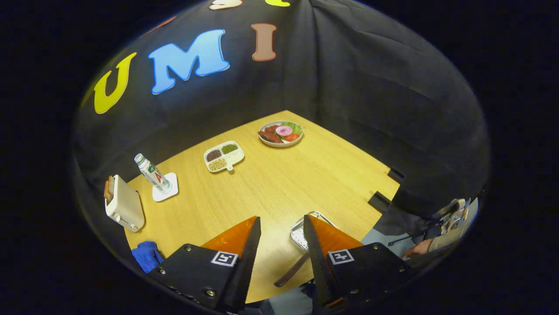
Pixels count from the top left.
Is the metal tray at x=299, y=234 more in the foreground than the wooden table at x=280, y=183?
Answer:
Yes
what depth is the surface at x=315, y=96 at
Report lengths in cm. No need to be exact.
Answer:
Roughly 81 cm from the viewpoint.
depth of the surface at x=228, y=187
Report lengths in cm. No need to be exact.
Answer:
The depth is 44 cm.
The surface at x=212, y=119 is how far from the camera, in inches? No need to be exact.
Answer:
Estimated at 24 in.
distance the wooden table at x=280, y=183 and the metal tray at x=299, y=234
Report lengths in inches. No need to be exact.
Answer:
Around 8 in.
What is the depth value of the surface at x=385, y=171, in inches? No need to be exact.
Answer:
Depth: 17 in.
